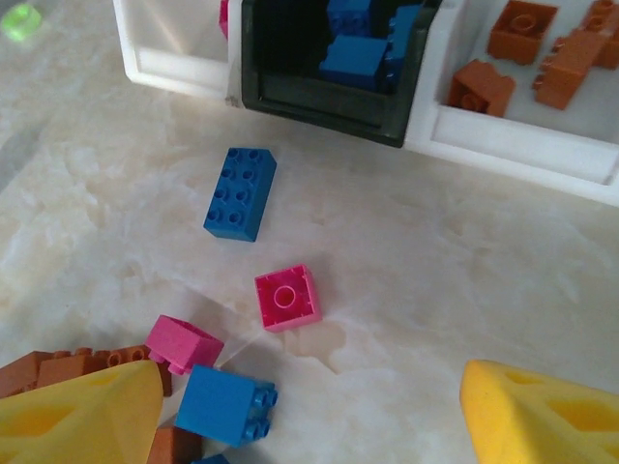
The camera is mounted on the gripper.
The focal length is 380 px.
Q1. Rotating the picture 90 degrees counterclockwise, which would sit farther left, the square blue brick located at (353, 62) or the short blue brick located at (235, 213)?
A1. The square blue brick.

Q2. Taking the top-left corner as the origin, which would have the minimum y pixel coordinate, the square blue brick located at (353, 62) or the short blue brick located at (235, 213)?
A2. The square blue brick.

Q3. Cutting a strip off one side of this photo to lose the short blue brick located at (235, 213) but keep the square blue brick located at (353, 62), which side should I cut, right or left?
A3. Left.

